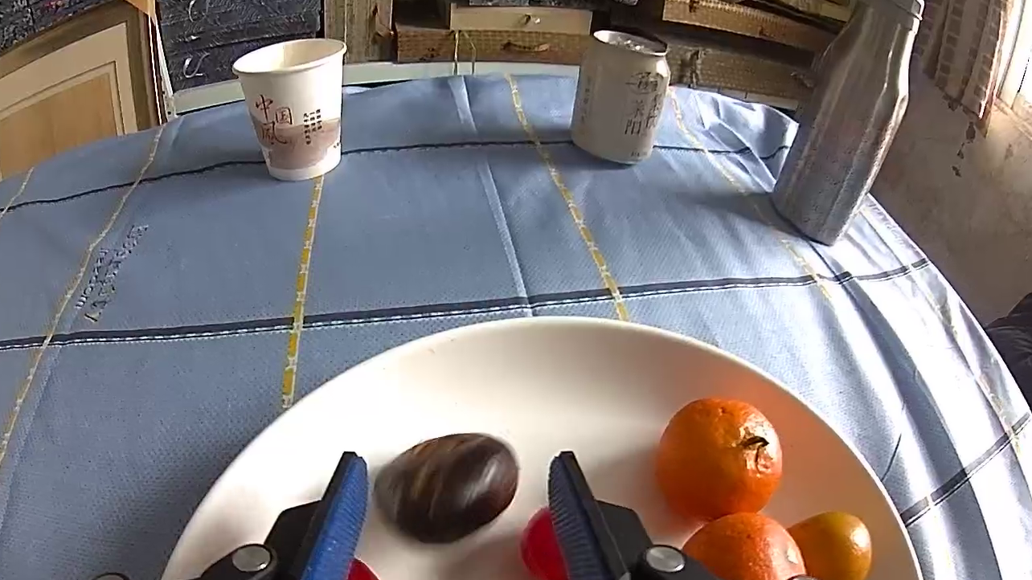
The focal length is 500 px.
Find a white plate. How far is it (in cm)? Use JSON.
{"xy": [544, 361], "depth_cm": 17.8}
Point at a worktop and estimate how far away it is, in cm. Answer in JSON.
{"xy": [464, 248], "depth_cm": 26.2}
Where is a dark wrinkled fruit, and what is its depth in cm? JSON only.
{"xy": [448, 485], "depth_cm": 14.1}
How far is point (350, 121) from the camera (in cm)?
35.7
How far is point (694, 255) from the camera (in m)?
0.27
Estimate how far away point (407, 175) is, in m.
0.31
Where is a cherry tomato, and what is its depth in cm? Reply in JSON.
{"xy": [539, 546], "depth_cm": 13.3}
